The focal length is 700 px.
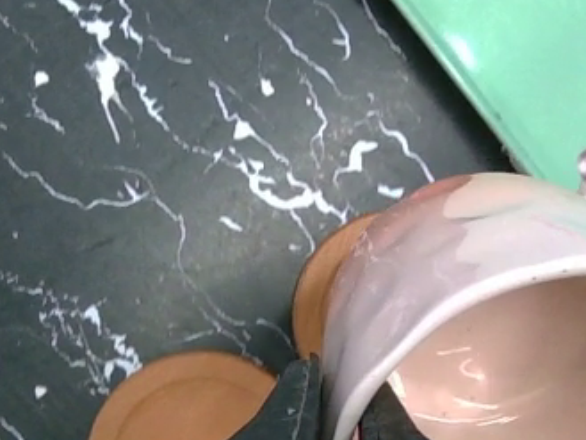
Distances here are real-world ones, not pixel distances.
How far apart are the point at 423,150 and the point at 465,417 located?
14.7 centimetres

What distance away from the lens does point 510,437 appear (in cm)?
17.8

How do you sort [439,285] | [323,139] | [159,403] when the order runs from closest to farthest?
[439,285]
[159,403]
[323,139]

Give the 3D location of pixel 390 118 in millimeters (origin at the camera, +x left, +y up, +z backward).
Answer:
(-42, 43, -305)

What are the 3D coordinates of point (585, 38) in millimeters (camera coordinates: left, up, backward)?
(-130, 81, -310)

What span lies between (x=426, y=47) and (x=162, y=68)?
4.42 inches

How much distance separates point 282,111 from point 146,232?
0.076 metres

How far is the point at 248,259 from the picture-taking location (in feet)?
0.967

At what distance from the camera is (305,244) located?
29.7 cm

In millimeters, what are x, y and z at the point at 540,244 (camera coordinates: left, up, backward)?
(-41, -4, -112)

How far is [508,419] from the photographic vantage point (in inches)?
7.19

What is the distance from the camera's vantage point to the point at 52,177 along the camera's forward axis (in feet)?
0.960

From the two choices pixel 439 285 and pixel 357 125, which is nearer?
pixel 439 285

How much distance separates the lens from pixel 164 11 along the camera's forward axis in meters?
0.302

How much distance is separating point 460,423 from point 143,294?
0.153 m

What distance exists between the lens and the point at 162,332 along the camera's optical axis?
0.950ft

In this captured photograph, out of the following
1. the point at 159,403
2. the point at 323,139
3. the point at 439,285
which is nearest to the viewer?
the point at 439,285

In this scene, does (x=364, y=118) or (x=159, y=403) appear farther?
(x=364, y=118)

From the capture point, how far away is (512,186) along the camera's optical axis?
0.149 meters

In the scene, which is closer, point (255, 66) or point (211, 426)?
point (211, 426)

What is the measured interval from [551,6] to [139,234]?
20.3 centimetres

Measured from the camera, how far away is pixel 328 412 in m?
0.118

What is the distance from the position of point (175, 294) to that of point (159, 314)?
0.034ft
